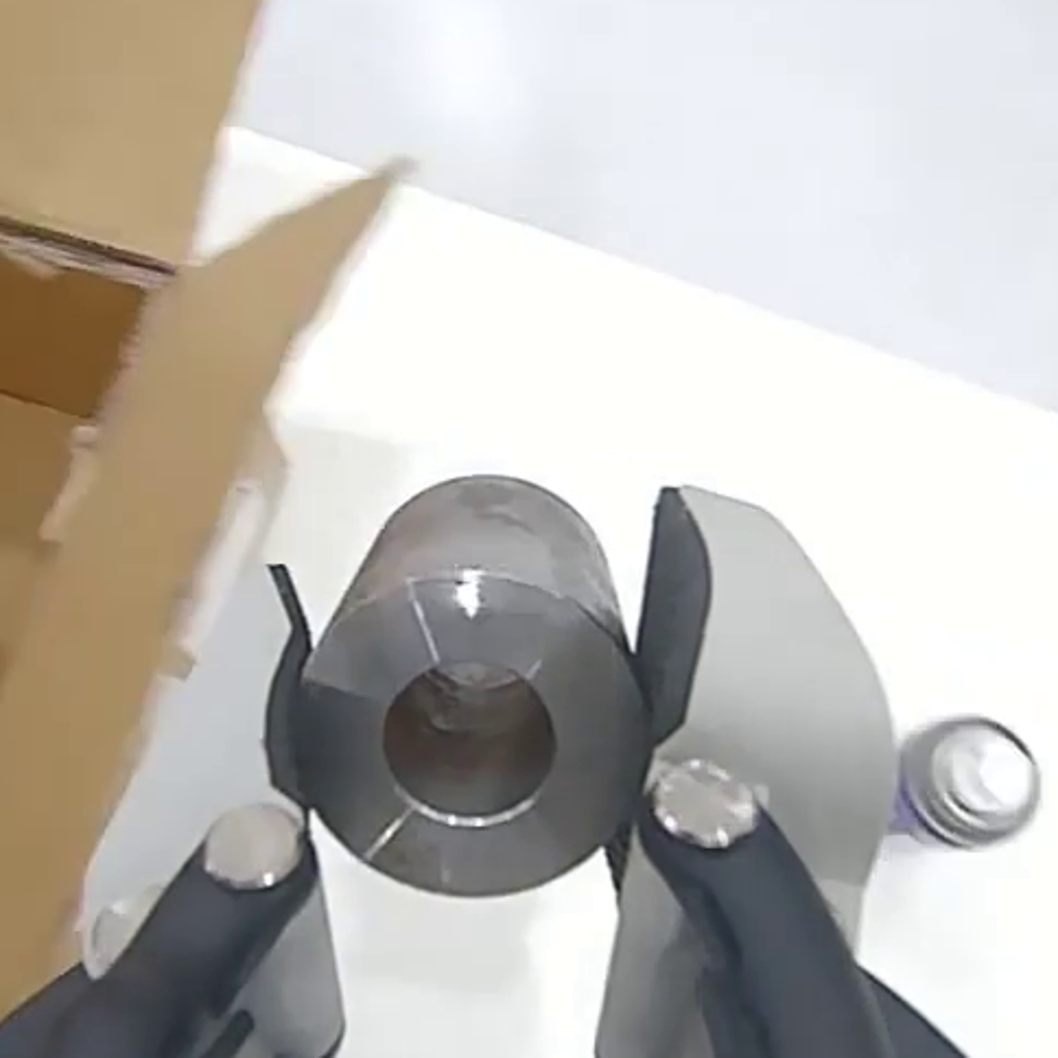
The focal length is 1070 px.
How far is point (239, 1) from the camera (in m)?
0.326
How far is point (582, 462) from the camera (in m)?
0.470
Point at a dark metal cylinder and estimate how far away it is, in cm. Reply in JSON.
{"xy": [462, 687], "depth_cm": 10.5}
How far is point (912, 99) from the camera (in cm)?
128.4
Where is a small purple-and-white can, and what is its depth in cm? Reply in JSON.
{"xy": [962, 783], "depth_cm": 33.7}
